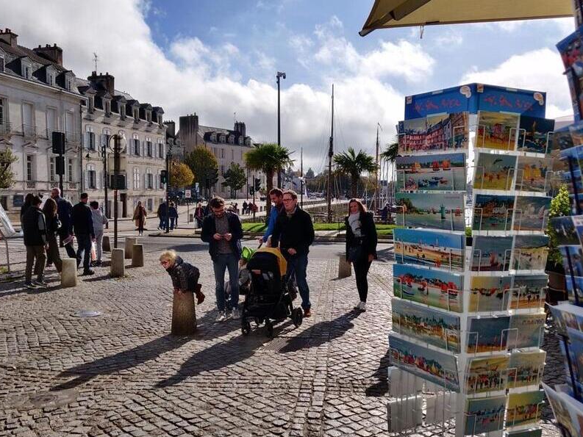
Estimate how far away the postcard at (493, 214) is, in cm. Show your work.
Edges: (473, 212), (513, 212)
Physical size ≈ 27.0 cm
Size in pixels = 513 - 473 = 40 px
Focal length ≈ 550 px
Depth = focal length * physical size / size in pixels = 550 * 27.0 / 40 = 371.2 cm
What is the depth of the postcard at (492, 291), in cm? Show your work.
Edges: (470, 293), (509, 293)
Physical size ≈ 26.7 cm
Size in pixels = 509 - 470 = 39 px
Depth = focal length * physical size / size in pixels = 550 * 26.7 / 39 = 376.5 cm
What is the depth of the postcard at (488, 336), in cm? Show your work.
Edges: (467, 334), (507, 334)
Physical size ≈ 27.4 cm
Size in pixels = 507 - 467 = 40 px
Depth = focal length * physical size / size in pixels = 550 * 27.4 / 40 = 376.8 cm
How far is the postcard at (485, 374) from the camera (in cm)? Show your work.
Edges: (466, 374), (508, 374)
Physical size ≈ 28.0 cm
Size in pixels = 508 - 466 = 42 px
Depth = focal length * physical size / size in pixels = 550 * 28.0 / 42 = 366.7 cm
